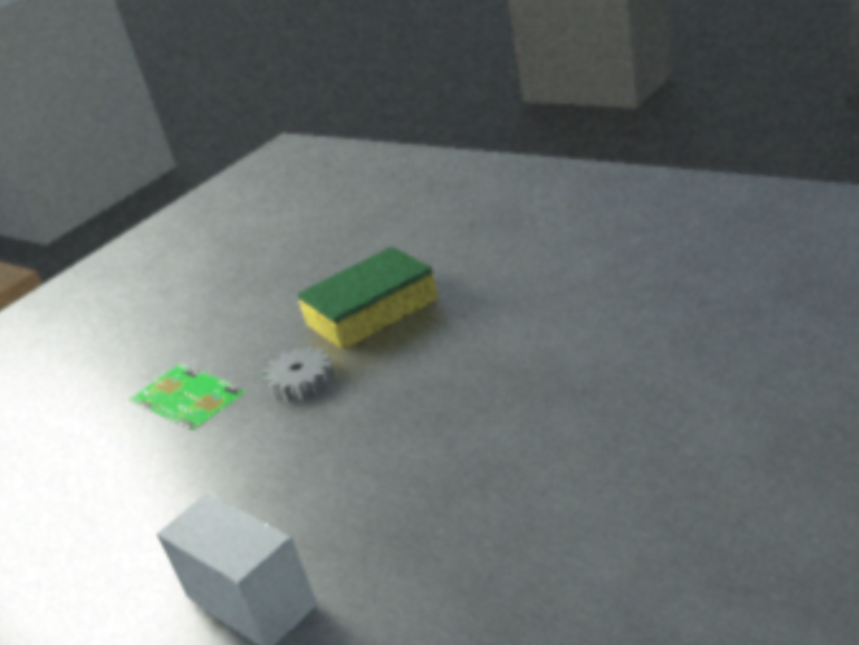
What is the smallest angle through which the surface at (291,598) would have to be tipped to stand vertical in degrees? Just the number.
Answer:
0
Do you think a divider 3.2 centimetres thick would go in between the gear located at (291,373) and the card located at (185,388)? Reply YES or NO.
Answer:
NO
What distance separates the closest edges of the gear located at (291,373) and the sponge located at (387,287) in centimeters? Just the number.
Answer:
1.8
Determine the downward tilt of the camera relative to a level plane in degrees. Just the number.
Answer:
31
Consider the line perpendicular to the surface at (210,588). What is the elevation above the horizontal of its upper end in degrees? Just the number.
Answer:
0
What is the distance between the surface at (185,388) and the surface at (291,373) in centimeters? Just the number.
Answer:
9.6
